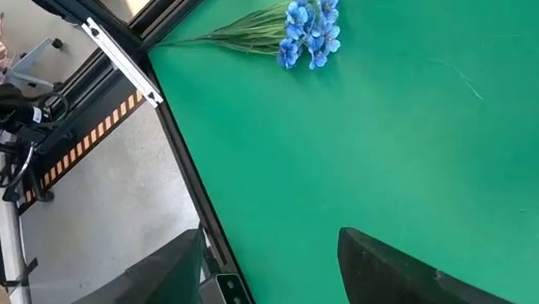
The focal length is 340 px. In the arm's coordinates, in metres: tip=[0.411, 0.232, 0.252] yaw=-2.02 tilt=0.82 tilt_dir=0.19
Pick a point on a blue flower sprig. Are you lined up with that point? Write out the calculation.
Blue flower sprig: pixel (312, 29)
Where the gripper would land if it went straight down: (400, 265)
Gap right in the image: about -0.056 m
Gap up in the image: about 0.254 m
Image right, in the arm's axes = (cos(yaw), sin(yaw)) = (cos(-2.02), sin(-2.02)) = (-0.434, -0.901)
Image up, in the arm's axes = (-sin(yaw), cos(yaw)) = (0.901, -0.434)
Move = gap right * image right + gap up * image up = -0.056 * (-0.434, -0.901) + 0.254 * (0.901, -0.434) = (0.253, -0.060) m
New position = tip + move = (0.411, 0.232) + (0.253, -0.060) = (0.664, 0.172) m
Length of the move = sqrt(0.253^2 + (-0.060)^2) = 0.260 m
Lined up (within 0.02 m)? 0.260 >= 0.02, so no
